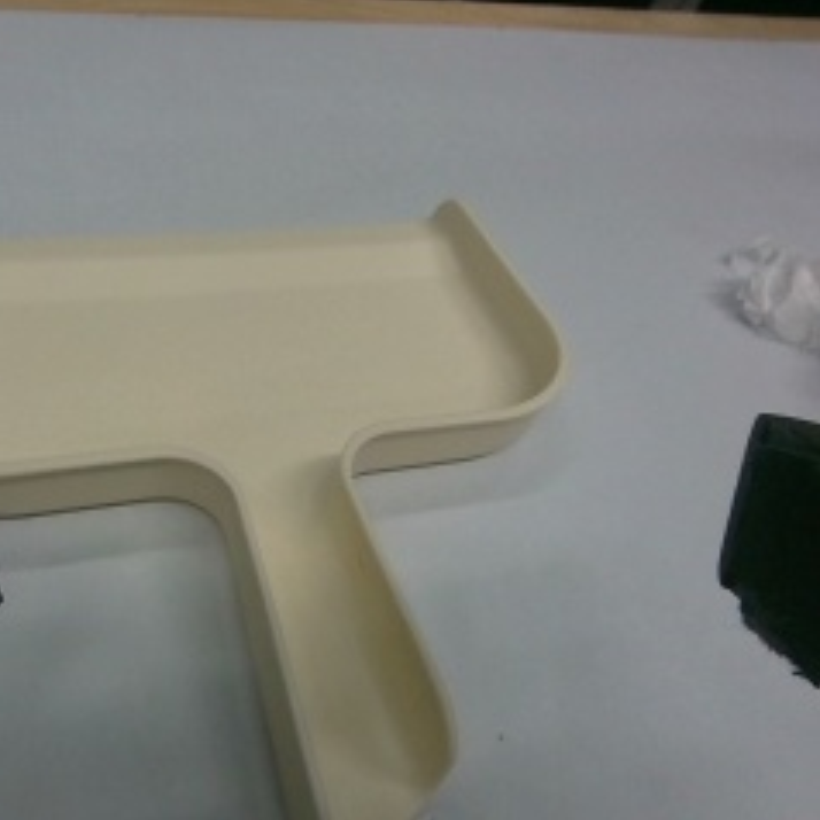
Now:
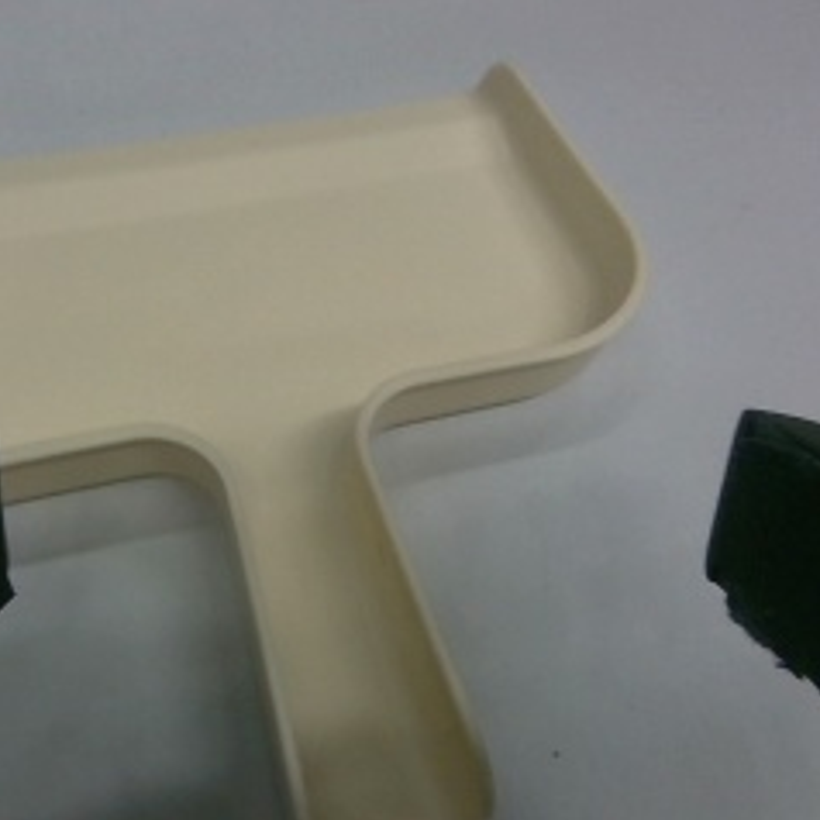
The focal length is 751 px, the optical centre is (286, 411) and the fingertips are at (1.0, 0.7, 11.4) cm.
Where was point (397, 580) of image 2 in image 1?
[377, 585]
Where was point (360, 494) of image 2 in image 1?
[344, 513]
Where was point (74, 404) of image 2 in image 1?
[95, 433]
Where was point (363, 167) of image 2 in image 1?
[339, 268]
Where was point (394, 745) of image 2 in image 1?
[369, 721]
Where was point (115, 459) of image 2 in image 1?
[132, 480]
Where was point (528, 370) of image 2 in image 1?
[476, 429]
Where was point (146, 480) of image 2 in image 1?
[158, 503]
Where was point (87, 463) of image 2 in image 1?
[112, 478]
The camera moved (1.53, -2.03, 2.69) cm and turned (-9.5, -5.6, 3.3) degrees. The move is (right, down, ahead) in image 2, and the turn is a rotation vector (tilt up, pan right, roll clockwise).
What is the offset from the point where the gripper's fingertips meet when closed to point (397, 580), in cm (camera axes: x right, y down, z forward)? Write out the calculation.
Same point in image 1: (377, 585)
Lens distortion: small
Corrected for the turn = (377, 585) rotated by (9.5, 5.6, -3.3) degrees = (456, 452)
Shift in y = 452 - 580 = -128 px
Pixels from centre = 452 - 411 = 41 px
Depth = (focal length * move down - pixels from centre * move ahead) / shift = (751 * (-2.03) - 41 * 2.69) / (-128) = (-1524.53 - 110.29) / (-128) = -1634.82 / (-128) = 12.8 cm
Right of the camera = (x - centre x) * depth / focal length = (397 - 286) * 12.8 / 751 = 1.9 cm
Down from the camera = (y - centre y) * depth / focal length = (580 - 411) * 12.8 / 751 = 2.9 cm
From the fingertips = (right, down, depth) - fingertips = (1.9, 2.9, 12.8) - (1.0, 0.7, 11.4) = (0.9, 2.2, 1.4) cm
Is that point where the fingertips would close? no
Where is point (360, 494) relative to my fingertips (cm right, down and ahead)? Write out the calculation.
Same point in image 1: (344, 513)
Lens distortion: small
Corrected for the turn = (344, 513) rotated by (9.5, 5.6, -3.3) degrees = (420, 383)
Shift in y = 383 - 494 = -111 px
Pixels from centre = 383 - 411 = -28 px
Depth = (focal length * move down - pixels from centre * move ahead) / shift = (751 * (-2.03) - (-28) * 2.69) / (-111) = (-1524.53 - (-75.32)) / (-111) = -1449.21 / (-111) = 13.1 cm
Right of the camera = (x - centre x) * depth / focal length = (360 - 286) * 13.1 / 751 = 1.3 cm
Down from the camera = (y - centre y) * depth / focal length = (494 - 411) * 13.1 / 751 = 1.4 cm
From the fingertips = (right, down, depth) - fingertips = (1.3, 1.4, 13.1) - (1.0, 0.7, 11.4) = (0.3, 0.7, 1.7) cm
Is that point where the fingertips would close? maybe
